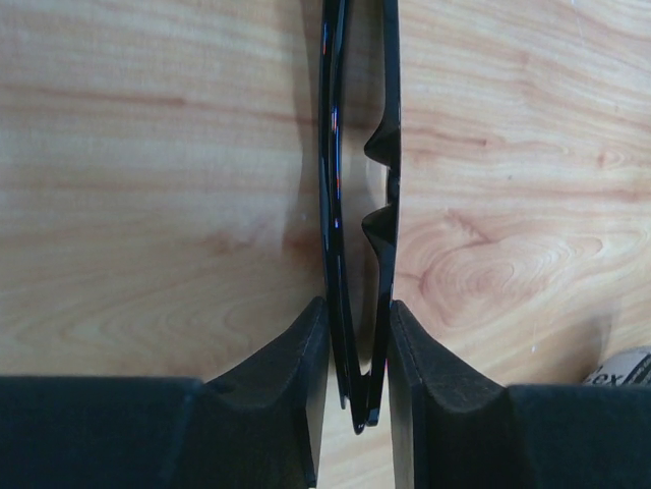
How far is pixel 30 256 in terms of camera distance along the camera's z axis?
10.8 centimetres

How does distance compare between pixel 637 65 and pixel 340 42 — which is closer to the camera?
pixel 340 42

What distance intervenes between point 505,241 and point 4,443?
200 millimetres

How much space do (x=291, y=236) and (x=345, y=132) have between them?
0.04 meters

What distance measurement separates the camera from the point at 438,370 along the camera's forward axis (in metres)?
0.08

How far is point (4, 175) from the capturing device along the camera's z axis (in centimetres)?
10.3

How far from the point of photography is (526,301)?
8.63 inches

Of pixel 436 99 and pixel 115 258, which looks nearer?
pixel 115 258

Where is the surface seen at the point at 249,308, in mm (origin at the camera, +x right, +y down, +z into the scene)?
(-23, 20, 140)

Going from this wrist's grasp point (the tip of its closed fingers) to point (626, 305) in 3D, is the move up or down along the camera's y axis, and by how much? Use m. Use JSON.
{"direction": "down", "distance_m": 0.022}

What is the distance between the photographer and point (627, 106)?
23.9 centimetres

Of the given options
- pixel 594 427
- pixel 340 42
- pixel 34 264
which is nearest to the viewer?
pixel 594 427

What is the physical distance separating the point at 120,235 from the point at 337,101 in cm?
7.4

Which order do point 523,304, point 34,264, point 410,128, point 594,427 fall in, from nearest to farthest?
point 594,427, point 34,264, point 410,128, point 523,304

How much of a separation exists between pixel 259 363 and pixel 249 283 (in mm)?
52

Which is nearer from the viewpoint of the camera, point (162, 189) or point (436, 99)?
point (162, 189)

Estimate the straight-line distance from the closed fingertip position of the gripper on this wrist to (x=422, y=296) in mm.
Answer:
41

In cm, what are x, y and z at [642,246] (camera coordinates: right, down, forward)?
(21.9, 0.1, 28.3)

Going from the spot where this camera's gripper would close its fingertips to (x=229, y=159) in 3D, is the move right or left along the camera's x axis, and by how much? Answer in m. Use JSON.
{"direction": "left", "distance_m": 0.039}

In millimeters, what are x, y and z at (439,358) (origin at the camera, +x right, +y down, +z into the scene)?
(24, 24, 90)

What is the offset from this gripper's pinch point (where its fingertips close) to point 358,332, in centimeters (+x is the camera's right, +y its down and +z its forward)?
(0.0, 1.2, 1.3)

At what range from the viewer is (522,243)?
20.8 centimetres

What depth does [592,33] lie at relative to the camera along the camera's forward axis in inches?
8.22

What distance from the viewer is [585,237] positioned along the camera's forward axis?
9.44 inches

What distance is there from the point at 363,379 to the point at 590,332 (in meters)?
0.19

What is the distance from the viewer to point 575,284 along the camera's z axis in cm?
24.3
